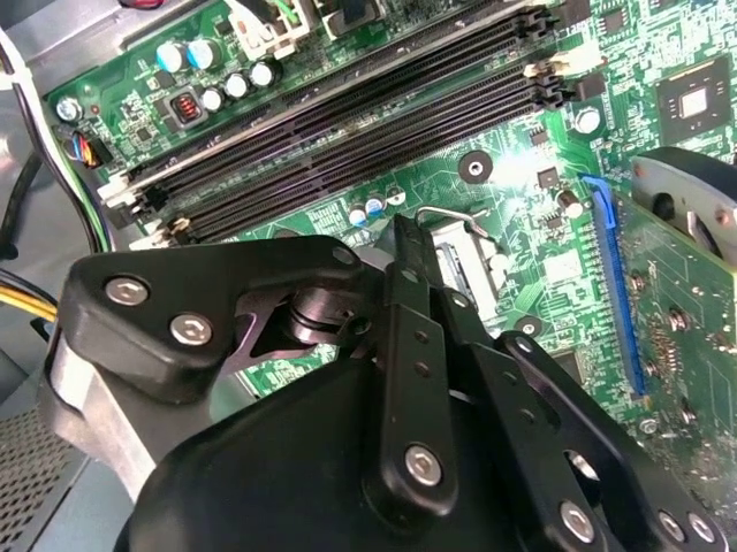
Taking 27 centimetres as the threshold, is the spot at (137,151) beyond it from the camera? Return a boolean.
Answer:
False
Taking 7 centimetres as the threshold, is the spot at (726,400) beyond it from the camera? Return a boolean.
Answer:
True
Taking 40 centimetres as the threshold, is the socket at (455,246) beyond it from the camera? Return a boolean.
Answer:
False
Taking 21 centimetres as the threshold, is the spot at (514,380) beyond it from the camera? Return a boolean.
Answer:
False
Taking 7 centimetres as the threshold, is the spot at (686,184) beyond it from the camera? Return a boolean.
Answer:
True
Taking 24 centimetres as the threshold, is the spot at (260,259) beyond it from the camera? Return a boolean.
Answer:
False
